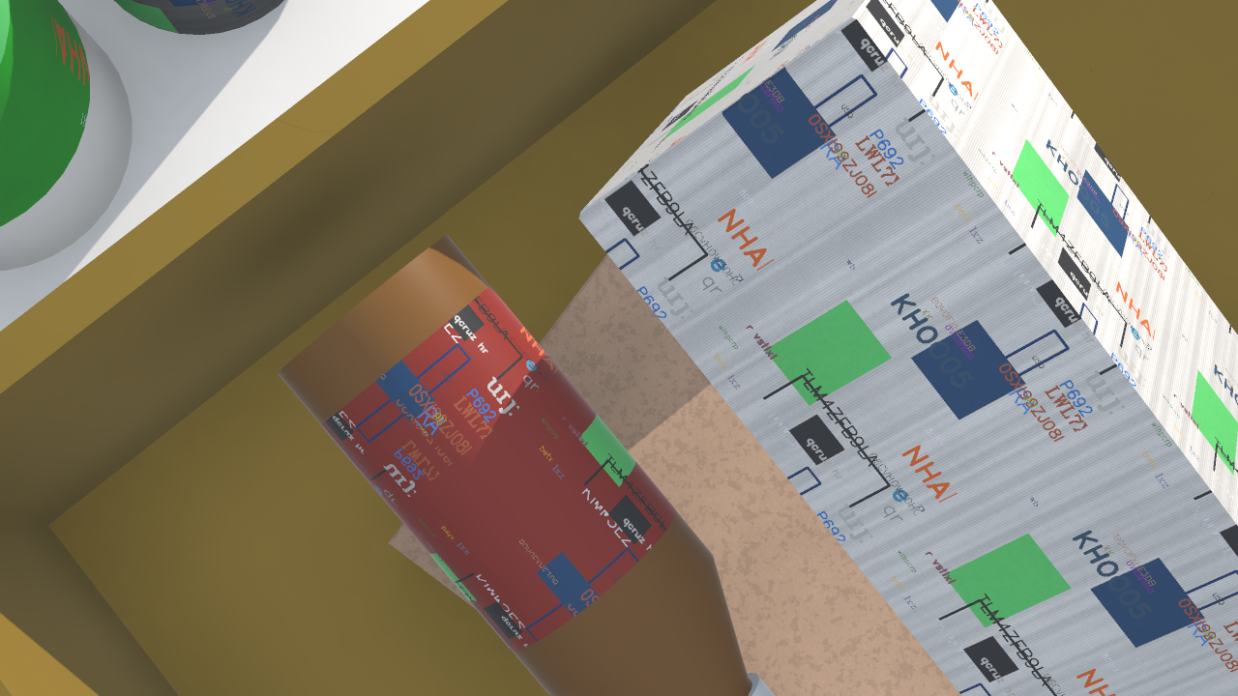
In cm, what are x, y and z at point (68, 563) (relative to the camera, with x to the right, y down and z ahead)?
(-14.3, 5.6, 46.6)

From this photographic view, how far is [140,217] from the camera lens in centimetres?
49.1

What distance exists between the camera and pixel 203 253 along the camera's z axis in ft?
1.236

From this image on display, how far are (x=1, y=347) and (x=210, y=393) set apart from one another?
0.115 meters

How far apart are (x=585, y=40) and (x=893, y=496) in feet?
0.500

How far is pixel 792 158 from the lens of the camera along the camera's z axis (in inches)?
12.68

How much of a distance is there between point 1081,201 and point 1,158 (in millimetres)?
243

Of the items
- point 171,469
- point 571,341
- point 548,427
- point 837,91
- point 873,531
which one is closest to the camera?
point 837,91

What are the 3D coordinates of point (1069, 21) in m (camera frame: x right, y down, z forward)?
(0.124, -0.090, 0.495)

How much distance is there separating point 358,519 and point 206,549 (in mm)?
41

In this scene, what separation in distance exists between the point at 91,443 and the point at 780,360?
0.188 m

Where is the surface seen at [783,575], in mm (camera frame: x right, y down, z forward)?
(40, 56, 440)

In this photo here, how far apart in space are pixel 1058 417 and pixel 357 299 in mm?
219

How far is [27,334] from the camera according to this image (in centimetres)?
36.5

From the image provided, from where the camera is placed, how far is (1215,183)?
1.604 feet

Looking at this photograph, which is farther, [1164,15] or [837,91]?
[1164,15]

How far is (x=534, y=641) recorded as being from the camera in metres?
0.396

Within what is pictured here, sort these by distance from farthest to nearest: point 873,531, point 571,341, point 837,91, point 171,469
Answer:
point 171,469, point 571,341, point 873,531, point 837,91

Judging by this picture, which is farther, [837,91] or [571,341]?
[571,341]

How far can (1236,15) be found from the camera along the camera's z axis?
1.626ft

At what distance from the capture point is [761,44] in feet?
1.240

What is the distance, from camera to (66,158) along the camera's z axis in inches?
17.66

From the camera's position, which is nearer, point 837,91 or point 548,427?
point 837,91
